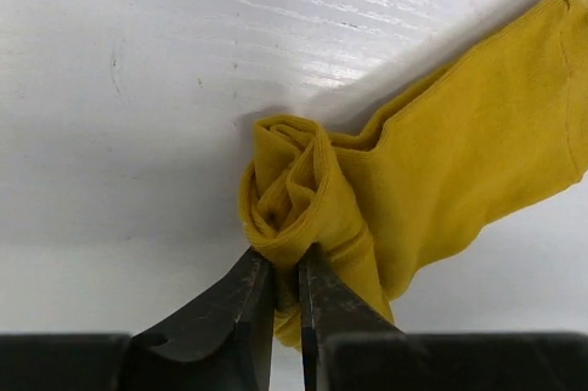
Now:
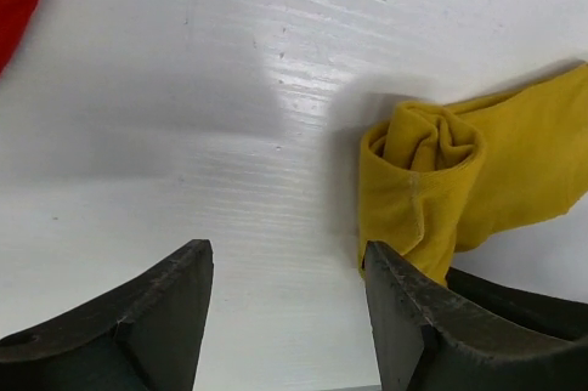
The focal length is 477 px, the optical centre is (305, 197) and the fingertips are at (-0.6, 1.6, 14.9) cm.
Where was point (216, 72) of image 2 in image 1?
[157, 118]
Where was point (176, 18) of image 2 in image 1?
[102, 60]
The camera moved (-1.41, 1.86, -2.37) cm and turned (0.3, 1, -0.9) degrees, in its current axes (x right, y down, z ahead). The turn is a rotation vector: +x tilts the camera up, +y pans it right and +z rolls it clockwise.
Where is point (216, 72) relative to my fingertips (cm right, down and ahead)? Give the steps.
Match in image 1: (157, 118)
Lens distortion: small
With the camera's turn undone = (157, 118) rotated by (-0.3, -1, 0.9) degrees = (149, 118)
Disparity in x = 149 - 216 = -67 px
Pixels from centre = 149 - 305 = -156 px
Depth = (focal length * move right - pixels from centre * move ahead) / disparity = (477 * (-1.41) - (-156) * (-2.37)) / (-67) = (-672.57 - 369.72) / (-67) = -1042.29 / (-67) = 15.6 cm
Right of the camera = (x - centre x) * depth / focal length = (216 - 305) * 15.6 / 477 = -2.9 cm
Down from the camera = (y - centre y) * depth / focal length = (72 - 197) * 15.6 / 477 = -4.1 cm
Offset = (right, down, depth) - fingertips = (-2.9, -4.1, 15.6) - (-0.6, 1.6, 14.9) = (-2.3, -5.7, 0.7) cm
Between the fingers? no
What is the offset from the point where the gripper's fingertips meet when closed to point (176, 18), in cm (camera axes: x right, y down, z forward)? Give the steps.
Match in image 1: (102, 60)
Lens distortion: small
With the camera's turn undone = (102, 60) rotated by (-0.3, -1, 0.9) degrees = (95, 58)
Disparity in x = 95 - 176 = -81 px
Pixels from centre = 95 - 305 = -210 px
Depth = (focal length * move right - pixels from centre * move ahead) / disparity = (477 * (-1.41) - (-210) * (-2.37)) / (-81) = (-672.57 - 497.7) / (-81) = -1170.27 / (-81) = 14.4 cm
Right of the camera = (x - centre x) * depth / focal length = (176 - 305) * 14.4 / 477 = -3.9 cm
Down from the camera = (y - centre y) * depth / focal length = (18 - 197) * 14.4 / 477 = -5.4 cm
Offset = (right, down, depth) - fingertips = (-3.9, -5.4, 14.4) - (-0.6, 1.6, 14.9) = (-3.3, -7.0, -0.5) cm
Between the fingers? no
